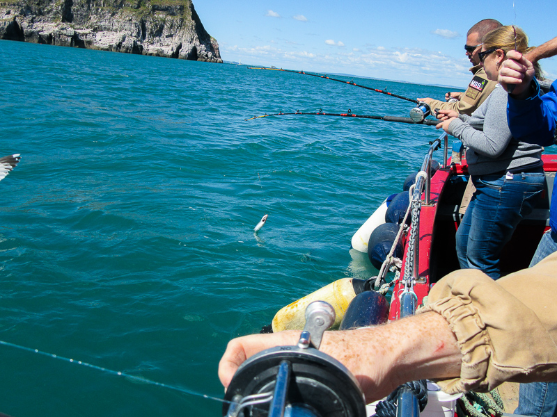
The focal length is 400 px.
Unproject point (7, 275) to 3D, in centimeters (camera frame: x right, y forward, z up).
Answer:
(-340, 503, -84)

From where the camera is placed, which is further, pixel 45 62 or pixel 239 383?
pixel 45 62

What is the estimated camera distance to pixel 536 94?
210 cm

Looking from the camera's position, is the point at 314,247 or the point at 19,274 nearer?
the point at 19,274

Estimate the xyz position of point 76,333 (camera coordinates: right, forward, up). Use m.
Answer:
(-2.08, 4.15, -1.29)

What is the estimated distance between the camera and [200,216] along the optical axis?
284 inches

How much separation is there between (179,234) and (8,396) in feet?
11.1

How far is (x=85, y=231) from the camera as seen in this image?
6328 mm

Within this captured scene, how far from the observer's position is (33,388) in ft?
11.3

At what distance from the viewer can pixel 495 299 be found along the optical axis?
1033 millimetres

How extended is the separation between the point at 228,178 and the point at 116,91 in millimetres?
15477

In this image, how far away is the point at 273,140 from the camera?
14352 mm

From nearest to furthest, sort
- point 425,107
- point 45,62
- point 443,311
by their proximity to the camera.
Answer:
point 443,311, point 425,107, point 45,62

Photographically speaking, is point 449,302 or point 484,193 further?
point 484,193

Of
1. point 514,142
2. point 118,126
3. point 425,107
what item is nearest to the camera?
point 514,142

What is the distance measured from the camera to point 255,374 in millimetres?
885

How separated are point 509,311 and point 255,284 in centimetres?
449

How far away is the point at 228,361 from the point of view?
103 cm

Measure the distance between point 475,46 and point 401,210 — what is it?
2376 mm

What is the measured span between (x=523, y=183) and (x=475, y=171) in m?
0.31

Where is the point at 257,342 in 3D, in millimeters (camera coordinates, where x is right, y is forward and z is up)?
(-56, 1068, -357)

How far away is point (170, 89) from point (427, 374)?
28372 millimetres

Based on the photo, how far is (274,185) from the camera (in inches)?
376
